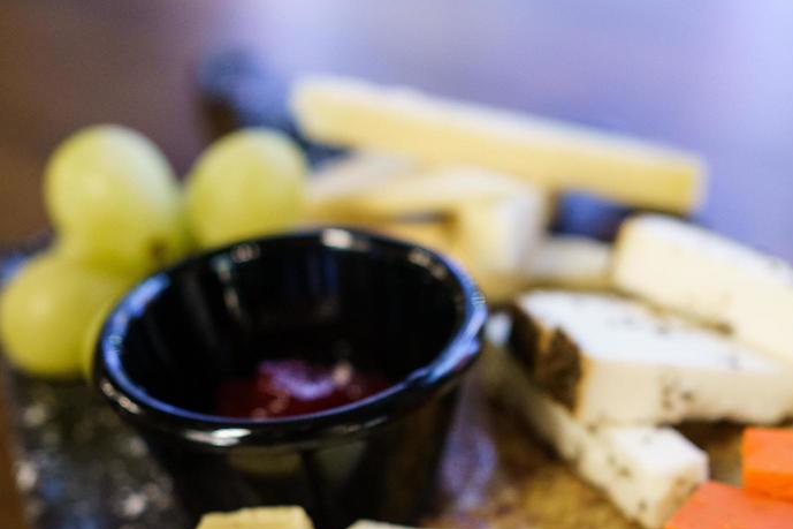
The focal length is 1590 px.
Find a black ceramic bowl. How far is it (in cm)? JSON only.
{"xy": [298, 324], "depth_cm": 27.9}
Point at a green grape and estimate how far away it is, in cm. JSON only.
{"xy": [115, 202], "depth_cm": 29.3}
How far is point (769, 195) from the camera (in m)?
0.345
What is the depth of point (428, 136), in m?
0.324
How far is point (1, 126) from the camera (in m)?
0.416
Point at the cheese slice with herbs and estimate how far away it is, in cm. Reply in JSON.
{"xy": [652, 364], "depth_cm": 25.5}
